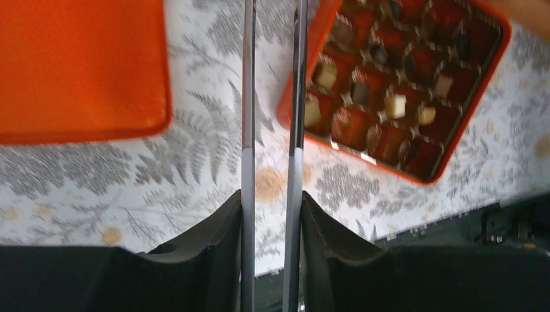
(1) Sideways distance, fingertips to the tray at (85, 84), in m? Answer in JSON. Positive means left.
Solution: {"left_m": 0.177}
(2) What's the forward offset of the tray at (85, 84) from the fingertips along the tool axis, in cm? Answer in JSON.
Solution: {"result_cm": 13.7}
